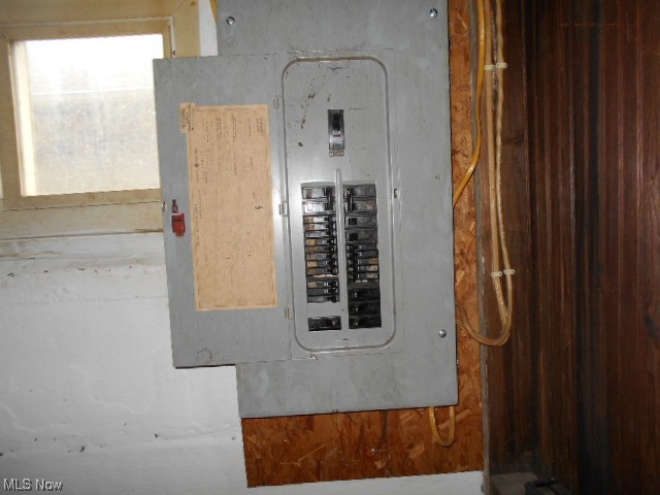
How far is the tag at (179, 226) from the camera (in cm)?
85.2
